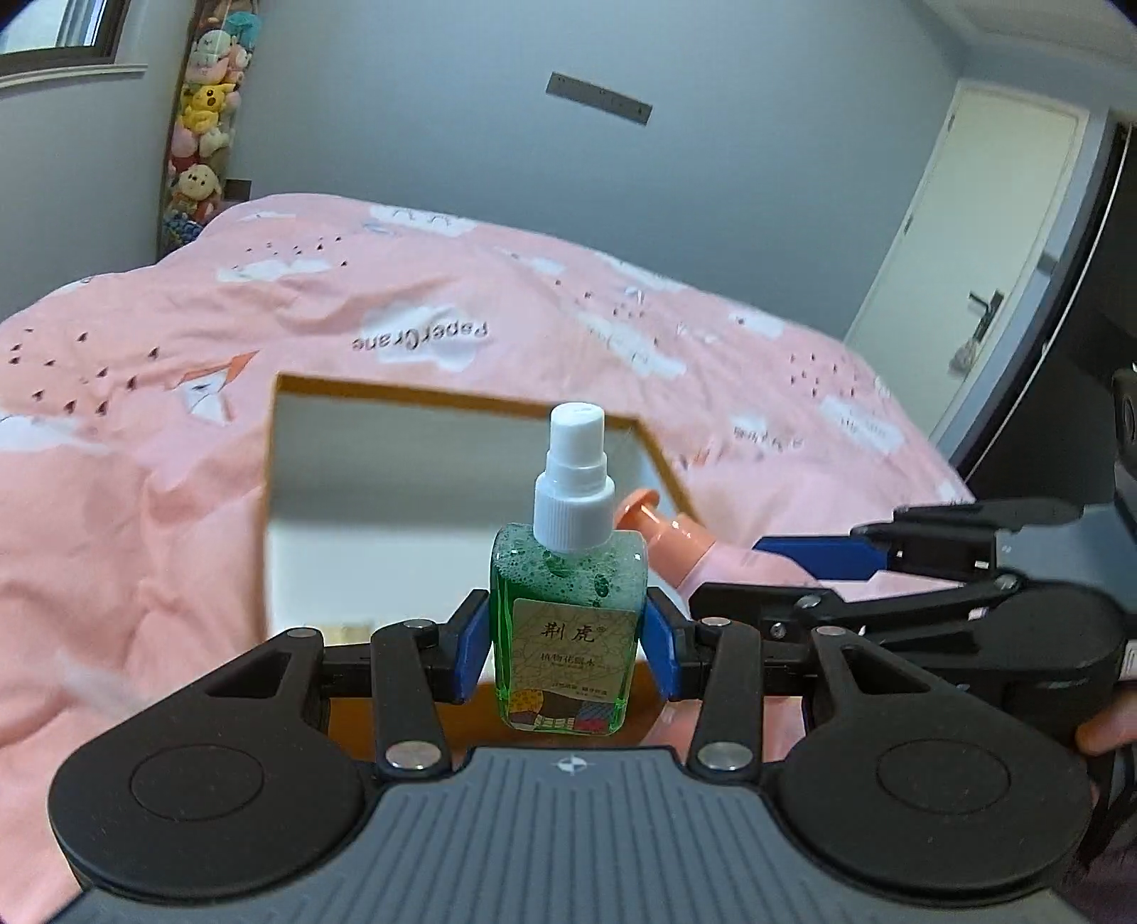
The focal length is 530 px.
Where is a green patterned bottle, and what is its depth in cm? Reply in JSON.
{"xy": [566, 578], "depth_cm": 13.5}
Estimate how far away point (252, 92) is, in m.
1.340
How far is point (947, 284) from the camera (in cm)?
187.4
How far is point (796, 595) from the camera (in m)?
0.142
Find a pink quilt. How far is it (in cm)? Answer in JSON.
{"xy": [136, 383], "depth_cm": 38.8}
